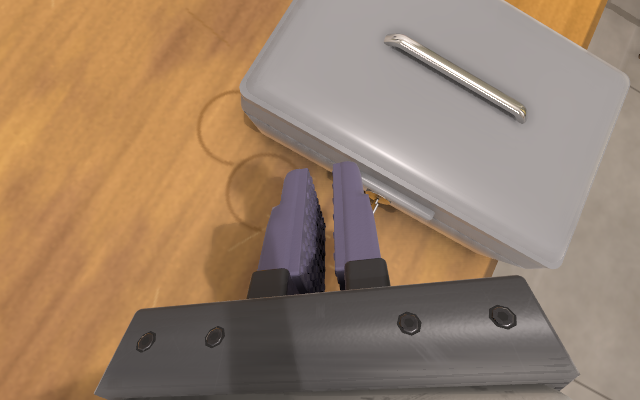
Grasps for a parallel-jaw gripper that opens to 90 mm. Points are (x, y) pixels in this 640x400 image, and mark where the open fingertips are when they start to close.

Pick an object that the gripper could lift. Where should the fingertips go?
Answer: [[447, 97], [465, 60]]

